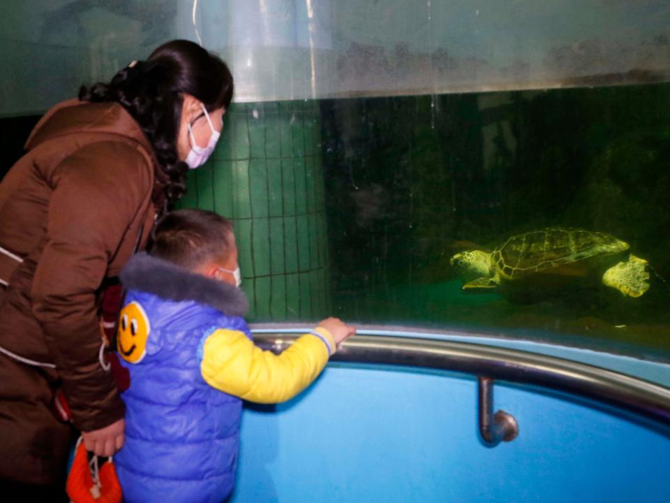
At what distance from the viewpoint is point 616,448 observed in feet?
3.92

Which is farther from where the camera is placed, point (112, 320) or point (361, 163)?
point (361, 163)

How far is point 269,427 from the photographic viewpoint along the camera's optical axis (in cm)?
145

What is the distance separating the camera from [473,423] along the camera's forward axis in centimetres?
134

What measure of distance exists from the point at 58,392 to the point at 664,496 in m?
1.18

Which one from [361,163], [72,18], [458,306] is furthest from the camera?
[458,306]

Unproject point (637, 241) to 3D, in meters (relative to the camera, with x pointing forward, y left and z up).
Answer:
(5.50, -2.88, 0.10)

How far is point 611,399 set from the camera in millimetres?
1056

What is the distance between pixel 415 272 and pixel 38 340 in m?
5.50

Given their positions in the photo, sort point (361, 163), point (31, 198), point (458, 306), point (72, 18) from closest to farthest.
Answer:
point (31, 198), point (72, 18), point (361, 163), point (458, 306)

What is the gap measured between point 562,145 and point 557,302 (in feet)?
5.19

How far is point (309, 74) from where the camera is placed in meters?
3.65

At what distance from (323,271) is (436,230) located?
2.41 metres

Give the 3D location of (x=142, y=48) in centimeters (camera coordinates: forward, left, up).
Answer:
(321, 107, 113)

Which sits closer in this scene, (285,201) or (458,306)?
(285,201)

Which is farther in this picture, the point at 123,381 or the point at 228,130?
the point at 228,130

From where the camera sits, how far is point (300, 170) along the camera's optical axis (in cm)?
372

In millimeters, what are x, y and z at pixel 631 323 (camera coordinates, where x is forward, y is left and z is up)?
(5328, -2744, -661)

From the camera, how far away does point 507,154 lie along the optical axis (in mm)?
5961

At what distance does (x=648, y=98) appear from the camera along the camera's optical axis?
5262 mm

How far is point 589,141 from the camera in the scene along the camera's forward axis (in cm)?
564

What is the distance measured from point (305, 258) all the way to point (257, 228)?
1.25ft

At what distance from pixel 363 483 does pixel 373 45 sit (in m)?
3.08
